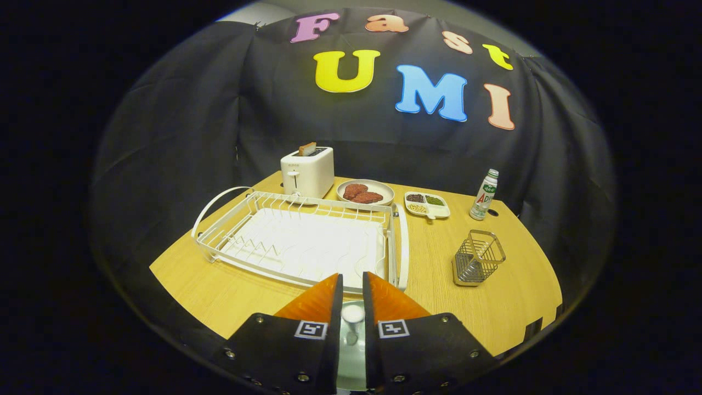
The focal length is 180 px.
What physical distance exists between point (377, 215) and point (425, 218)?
150 millimetres

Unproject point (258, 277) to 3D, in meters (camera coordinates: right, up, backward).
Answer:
(-0.190, -0.162, -0.286)

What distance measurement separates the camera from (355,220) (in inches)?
19.13

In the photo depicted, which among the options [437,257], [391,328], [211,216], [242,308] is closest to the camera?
[391,328]

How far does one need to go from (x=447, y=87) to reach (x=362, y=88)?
1.336 ft

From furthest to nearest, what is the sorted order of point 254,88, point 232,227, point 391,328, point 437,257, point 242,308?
point 254,88 > point 232,227 > point 437,257 > point 242,308 > point 391,328

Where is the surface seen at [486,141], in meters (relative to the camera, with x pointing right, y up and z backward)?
(0.642, 0.359, -0.662)

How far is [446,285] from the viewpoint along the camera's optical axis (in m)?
0.286

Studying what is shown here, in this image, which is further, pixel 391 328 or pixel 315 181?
pixel 315 181

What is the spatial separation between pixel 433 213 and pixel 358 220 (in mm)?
241

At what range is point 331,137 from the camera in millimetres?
777

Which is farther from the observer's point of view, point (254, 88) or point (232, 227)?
point (254, 88)

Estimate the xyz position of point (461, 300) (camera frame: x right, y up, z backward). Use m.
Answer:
(0.196, -0.204, -0.245)

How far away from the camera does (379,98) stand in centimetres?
66.8

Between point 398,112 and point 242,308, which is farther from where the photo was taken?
point 398,112

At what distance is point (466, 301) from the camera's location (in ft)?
0.788

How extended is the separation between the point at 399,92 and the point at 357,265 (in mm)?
799

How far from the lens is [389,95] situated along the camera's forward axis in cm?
65.5

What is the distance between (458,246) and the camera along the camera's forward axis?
0.397m

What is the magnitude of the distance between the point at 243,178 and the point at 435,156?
40.18 inches

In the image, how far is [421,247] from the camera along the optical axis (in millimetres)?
401

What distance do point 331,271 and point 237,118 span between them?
0.975m

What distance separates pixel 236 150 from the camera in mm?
778
